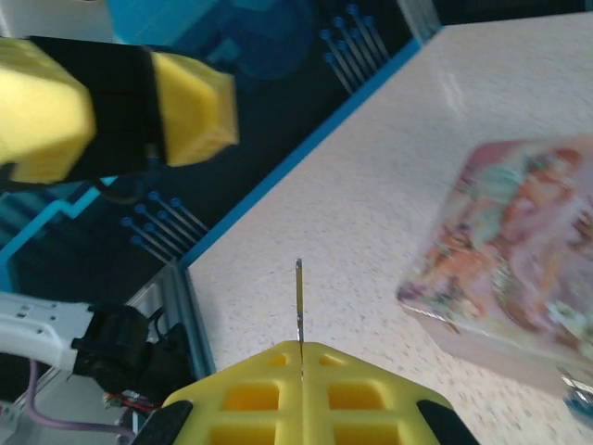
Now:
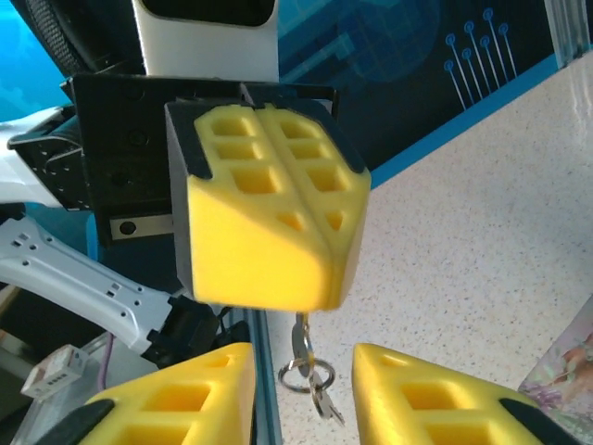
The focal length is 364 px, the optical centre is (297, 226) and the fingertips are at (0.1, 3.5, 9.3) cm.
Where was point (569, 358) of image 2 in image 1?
[430, 257]
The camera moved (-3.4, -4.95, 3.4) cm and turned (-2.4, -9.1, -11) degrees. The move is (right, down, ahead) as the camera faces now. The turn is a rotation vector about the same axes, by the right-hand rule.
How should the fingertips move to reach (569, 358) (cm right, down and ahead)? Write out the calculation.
In image 1: (430, 257)
Lens distortion: small
With the camera's turn undone = (430, 257) rotated by (2.4, 9.1, 11) degrees = (491, 276)
Disparity in y = 276 - 358 = -82 px
Pixels from centre = 276 - 226 = 50 px
Depth = (focal length * move down - pixels from centre * move ahead) / disparity = (364 * (-4.95) - 50 * 3.4) / (-82) = (-1801.8 - 170) / (-82) = -1971.8 / (-82) = 24.0 cm
Right of the camera ~ 18.2 cm
Down from the camera ~ 8.8 cm
Offset = (right, down, depth) - fingertips = (18.2, 8.8, 24.0) - (0.1, 3.5, 9.3) = (18.1, 5.3, 14.7) cm
Would closing now pinch that exact spot? no
